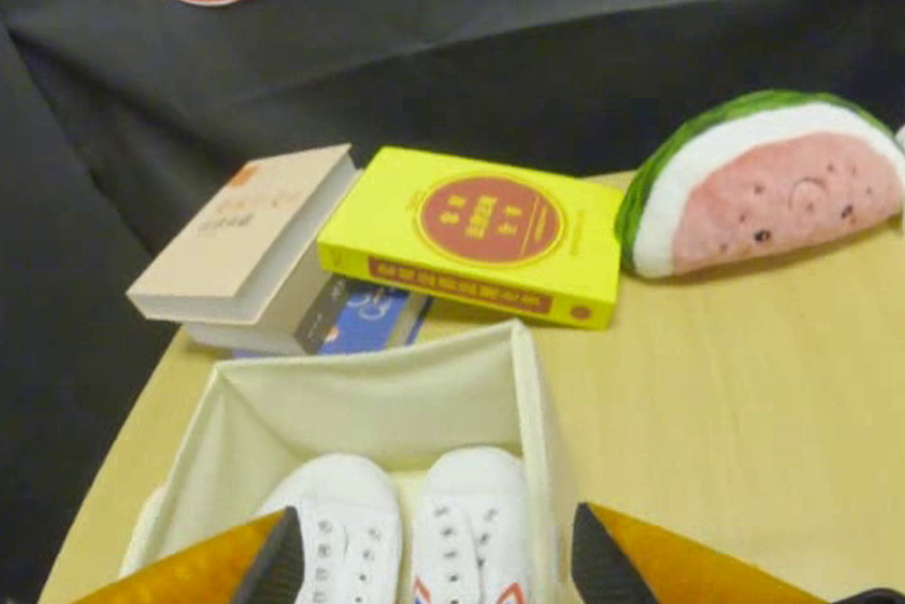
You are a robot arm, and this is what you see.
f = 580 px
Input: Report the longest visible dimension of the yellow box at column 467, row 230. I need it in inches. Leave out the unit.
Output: 10.6
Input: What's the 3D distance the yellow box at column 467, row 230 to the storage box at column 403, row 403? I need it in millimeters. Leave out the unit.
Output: 231
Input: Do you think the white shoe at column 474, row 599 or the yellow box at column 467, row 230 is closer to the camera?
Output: white shoe
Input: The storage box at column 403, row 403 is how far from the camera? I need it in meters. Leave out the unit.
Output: 0.333
